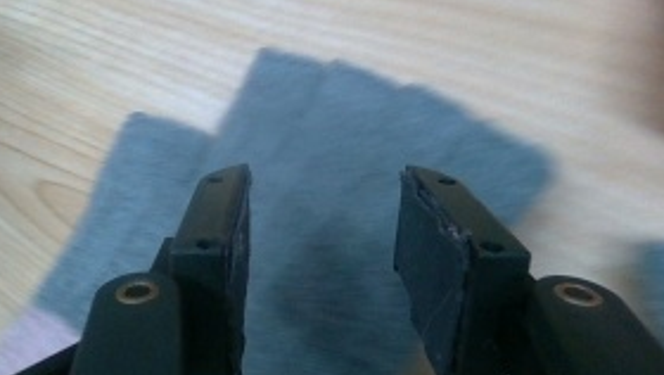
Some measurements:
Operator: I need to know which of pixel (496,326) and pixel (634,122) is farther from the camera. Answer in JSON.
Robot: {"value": "pixel (634,122)"}
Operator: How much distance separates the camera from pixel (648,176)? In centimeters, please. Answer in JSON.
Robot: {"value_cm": 14.4}
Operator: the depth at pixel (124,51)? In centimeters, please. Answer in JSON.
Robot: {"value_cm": 18.1}
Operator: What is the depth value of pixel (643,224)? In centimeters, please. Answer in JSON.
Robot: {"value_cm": 13.9}
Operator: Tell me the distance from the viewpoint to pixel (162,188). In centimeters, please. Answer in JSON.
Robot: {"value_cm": 15.2}
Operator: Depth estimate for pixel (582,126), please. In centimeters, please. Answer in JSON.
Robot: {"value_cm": 15.3}
